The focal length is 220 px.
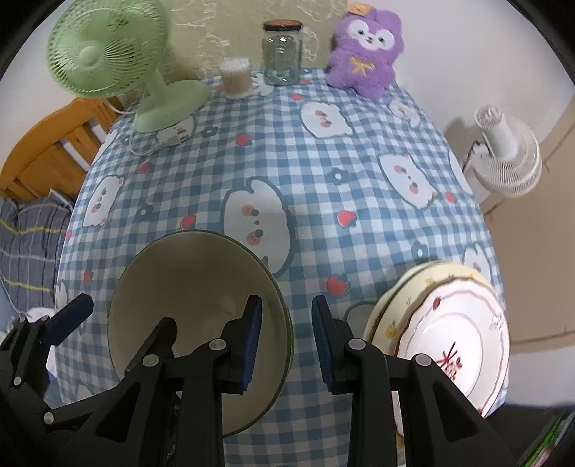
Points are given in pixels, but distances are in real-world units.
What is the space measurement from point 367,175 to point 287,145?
0.118 m

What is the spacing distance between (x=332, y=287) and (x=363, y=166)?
17.2 cm

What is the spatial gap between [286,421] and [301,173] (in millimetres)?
285

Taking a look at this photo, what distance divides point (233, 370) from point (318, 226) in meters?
0.196

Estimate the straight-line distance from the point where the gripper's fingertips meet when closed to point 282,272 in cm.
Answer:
9.7

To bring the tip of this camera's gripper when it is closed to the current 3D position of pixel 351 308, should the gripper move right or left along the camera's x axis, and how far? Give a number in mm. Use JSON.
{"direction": "right", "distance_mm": 65}

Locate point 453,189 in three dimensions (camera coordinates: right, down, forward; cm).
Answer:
(27.0, -9.3, 27.3)

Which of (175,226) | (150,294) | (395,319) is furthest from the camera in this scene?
(175,226)

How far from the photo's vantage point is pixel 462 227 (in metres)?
0.246

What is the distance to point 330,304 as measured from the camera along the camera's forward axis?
0.696 ft

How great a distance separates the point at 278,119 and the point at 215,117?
0.109 metres

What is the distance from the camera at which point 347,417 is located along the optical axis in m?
0.169

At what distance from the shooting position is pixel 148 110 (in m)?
0.312

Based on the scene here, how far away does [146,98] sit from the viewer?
0.327 meters

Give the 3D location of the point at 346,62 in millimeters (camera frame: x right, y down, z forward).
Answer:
(113, -347, 297)

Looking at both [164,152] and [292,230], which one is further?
[164,152]

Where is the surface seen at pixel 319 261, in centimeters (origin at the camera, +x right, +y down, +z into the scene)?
(3.5, 1.5, 22.9)

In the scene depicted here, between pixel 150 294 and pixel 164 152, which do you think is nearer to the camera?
pixel 150 294

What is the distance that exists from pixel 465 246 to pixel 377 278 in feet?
0.526

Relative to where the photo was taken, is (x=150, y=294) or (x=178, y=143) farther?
(x=178, y=143)

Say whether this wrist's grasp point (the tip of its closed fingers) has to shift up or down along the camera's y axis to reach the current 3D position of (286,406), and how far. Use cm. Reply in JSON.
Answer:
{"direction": "down", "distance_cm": 11.9}

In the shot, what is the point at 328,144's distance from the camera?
29.2 centimetres

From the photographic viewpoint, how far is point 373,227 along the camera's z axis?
0.792ft

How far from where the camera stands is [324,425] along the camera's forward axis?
0.546ft

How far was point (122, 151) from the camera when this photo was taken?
11.68 inches

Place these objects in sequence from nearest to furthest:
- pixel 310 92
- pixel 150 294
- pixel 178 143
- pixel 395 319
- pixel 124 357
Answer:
pixel 124 357, pixel 150 294, pixel 395 319, pixel 178 143, pixel 310 92

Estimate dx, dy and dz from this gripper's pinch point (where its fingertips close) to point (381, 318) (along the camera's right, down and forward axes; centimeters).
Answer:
(8.0, 2.4, 4.0)
